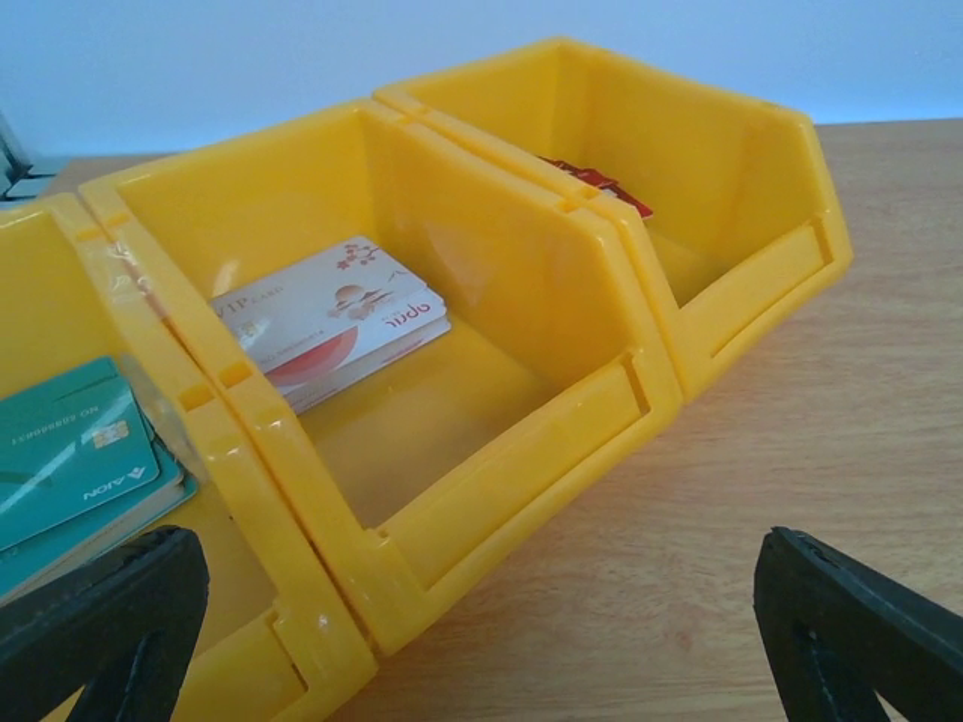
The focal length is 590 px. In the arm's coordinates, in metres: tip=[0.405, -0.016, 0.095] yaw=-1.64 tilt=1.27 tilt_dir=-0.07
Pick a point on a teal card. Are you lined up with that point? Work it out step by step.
Teal card: at (68, 453)
Going straight down, the gripper lands at: (482, 721)
Gap right in the picture ~ -0.137 m
Gap up in the picture ~ 0.070 m
Picture right, in the arm's axes = (cos(yaw), sin(yaw)) = (cos(-1.64), sin(-1.64)) = (-0.069, -0.998)
Picture up, in the arm's axes = (-sin(yaw), cos(yaw)) = (0.998, -0.069)
Move = gap right * picture right + gap up * picture up = -0.137 * (-0.069, -0.998) + 0.070 * (0.998, -0.069) = (0.079, 0.132) m
Goal = tip + move = (0.405, -0.016) + (0.079, 0.132) = (0.484, 0.116) m
Length of the move = sqrt(0.079**2 + 0.132**2) = 0.154 m
Lined up (within 0.02 m)? 0.154 >= 0.02, so no
